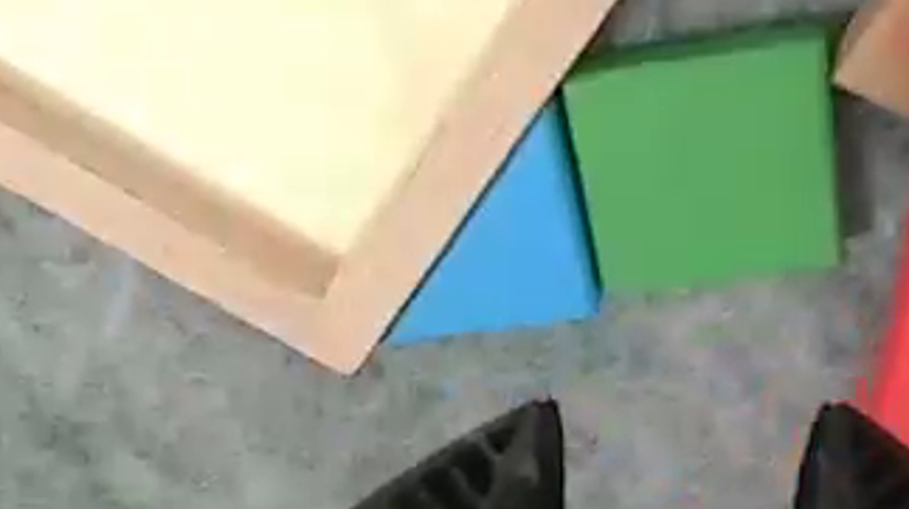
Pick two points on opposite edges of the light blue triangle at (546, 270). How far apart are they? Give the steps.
Actual span ≈ 2.3 cm
Edge pixels: (468, 217), (598, 306)
Span in pixels = √((598 - 468)² + (306 - 217)²) = 158 px
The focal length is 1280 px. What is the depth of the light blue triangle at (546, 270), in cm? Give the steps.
Depth = focal length · actual span / span in pixels = 1280 · 2.3 / 158 = 18.6 cm
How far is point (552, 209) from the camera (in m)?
0.183
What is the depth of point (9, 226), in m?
0.197
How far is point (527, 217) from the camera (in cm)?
18.4
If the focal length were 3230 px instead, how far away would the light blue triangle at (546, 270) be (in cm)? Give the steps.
Depth = focal length · actual span / span in pixels = 3230 · 2.3 / 158 = 47.0 cm
